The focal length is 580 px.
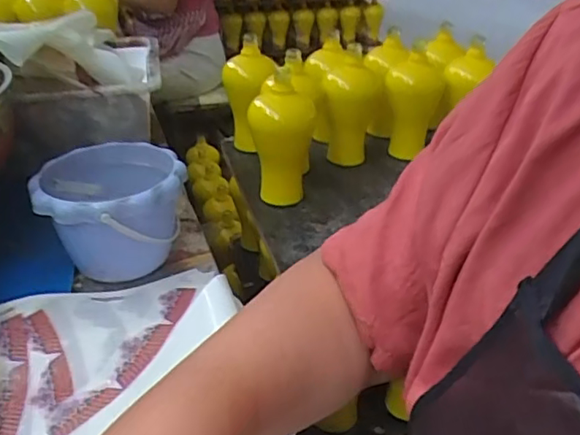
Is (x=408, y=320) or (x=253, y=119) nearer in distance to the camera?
(x=408, y=320)

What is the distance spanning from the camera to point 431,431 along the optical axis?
11.17 inches

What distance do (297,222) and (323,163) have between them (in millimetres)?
226

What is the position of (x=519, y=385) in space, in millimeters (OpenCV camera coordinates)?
(93, 68, 235)

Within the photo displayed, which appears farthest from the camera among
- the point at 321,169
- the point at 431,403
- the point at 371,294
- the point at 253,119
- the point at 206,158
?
the point at 206,158

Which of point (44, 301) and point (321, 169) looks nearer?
point (44, 301)

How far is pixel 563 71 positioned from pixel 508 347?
0.387ft

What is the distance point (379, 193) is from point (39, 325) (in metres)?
0.625

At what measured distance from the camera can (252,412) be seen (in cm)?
28.1

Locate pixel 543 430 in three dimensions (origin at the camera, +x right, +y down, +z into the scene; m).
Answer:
(0.096, 0.081, 0.221)

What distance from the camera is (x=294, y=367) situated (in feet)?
1.006

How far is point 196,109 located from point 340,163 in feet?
5.324

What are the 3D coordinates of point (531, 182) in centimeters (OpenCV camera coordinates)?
(10.3, -1.5, 24.6)

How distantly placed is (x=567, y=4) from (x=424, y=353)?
0.185 metres

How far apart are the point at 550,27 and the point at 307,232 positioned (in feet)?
2.111

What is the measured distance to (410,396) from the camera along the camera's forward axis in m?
0.342

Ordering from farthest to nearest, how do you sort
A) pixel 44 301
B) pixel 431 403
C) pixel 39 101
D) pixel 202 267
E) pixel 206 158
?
pixel 206 158, pixel 39 101, pixel 202 267, pixel 44 301, pixel 431 403

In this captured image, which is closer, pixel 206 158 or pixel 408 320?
pixel 408 320

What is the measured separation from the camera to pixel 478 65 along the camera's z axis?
109.2 centimetres

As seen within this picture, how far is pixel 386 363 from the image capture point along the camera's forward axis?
0.357 m

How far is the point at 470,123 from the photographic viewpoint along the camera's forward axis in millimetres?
273

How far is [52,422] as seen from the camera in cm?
47.4

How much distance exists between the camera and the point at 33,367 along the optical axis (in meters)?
0.523
